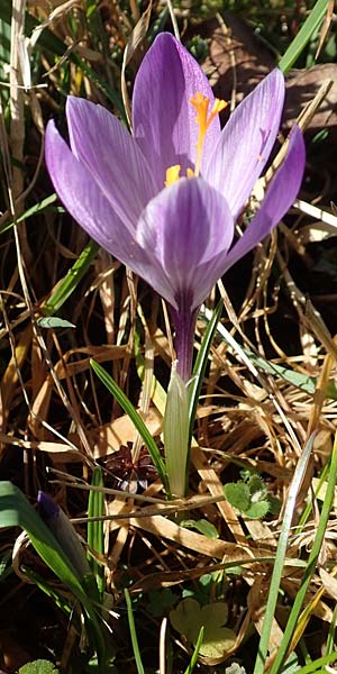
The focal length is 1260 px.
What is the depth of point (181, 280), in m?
0.275
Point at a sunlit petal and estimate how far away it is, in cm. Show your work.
Location: (247, 142)
Edges: (225, 196), (278, 70)
Size in the image = √((278 − 225)² + (196 − 70)²) = 137 px
Physical size ≈ 3.1 cm
Distance from the camera = focal length × physical size ÷ size in the image = 1260 × 3.1 ÷ 137 = 28.5 cm
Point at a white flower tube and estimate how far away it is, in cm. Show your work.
Location: (176, 433)
Edges: (175, 361), (176, 495)
Size in the image = √((176 − 175)² + (495 − 361)²) = 134 px
Physical size ≈ 3.2 cm
Distance from the camera = focal length × physical size ÷ size in the image = 1260 × 3.2 ÷ 134 = 30.1 cm
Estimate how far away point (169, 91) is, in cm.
29.7
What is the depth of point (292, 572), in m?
0.302
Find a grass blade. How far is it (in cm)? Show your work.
Location: (201, 365)
Edges: (190, 442), (220, 301)
Size in the image = √((220 − 190)² + (442 − 301)²) = 144 px
Physical size ≈ 3.4 cm
Distance from the camera = focal length × physical size ÷ size in the image = 1260 × 3.4 ÷ 144 = 29.8 cm
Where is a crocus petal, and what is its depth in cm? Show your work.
Location: (170, 108)
Edges: (163, 185), (165, 33)
Size in the image = √((165 − 163)² + (185 − 33)²) = 152 px
Physical size ≈ 3.6 cm
Distance from the camera = focal length × physical size ÷ size in the image = 1260 × 3.6 ÷ 152 = 29.8 cm
